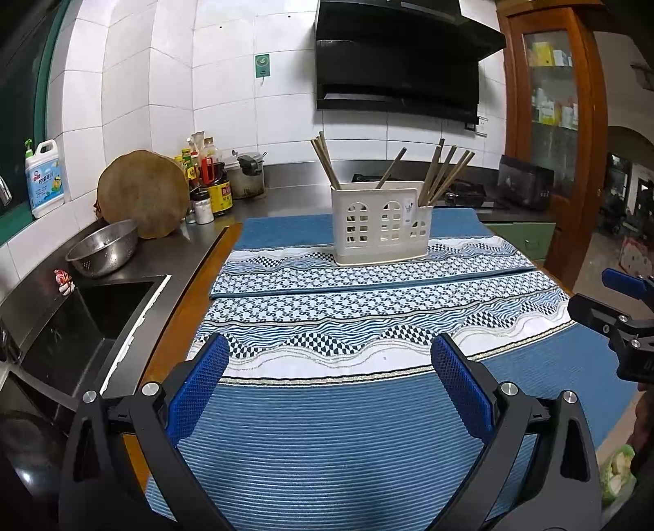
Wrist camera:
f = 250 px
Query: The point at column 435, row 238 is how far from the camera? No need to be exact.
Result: 0.57 metres
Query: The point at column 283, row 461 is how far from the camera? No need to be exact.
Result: 0.18 metres
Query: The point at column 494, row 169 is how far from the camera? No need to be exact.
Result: 1.28 metres
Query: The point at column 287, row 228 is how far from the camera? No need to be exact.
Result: 0.63 metres
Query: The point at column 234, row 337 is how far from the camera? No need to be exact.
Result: 0.32 metres
